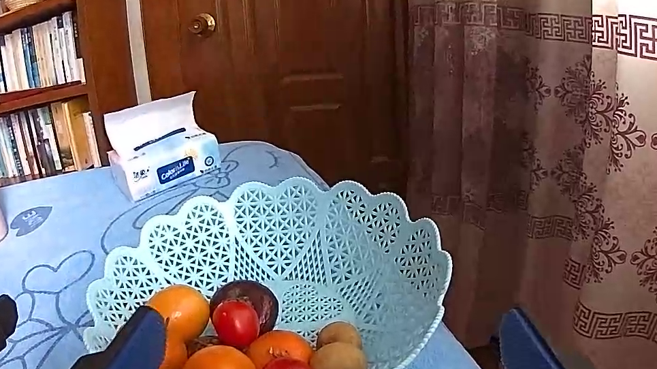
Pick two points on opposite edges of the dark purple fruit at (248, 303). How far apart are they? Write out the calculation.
Physical size ≈ 4.1 cm
Edges: (213, 295), (279, 311)
Size in pixels = √((279 - 213)² + (311 - 295)²) = 68 px
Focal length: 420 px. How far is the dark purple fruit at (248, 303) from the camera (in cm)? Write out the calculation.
Depth = focal length · physical size / size in pixels = 420 · 4.1 / 68 = 25.3 cm
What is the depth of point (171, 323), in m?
0.214
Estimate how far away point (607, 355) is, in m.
0.495
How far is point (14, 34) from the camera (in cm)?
93.7
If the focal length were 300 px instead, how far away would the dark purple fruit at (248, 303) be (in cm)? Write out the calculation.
Depth = focal length · physical size / size in pixels = 300 · 4.1 / 68 = 18.1 cm
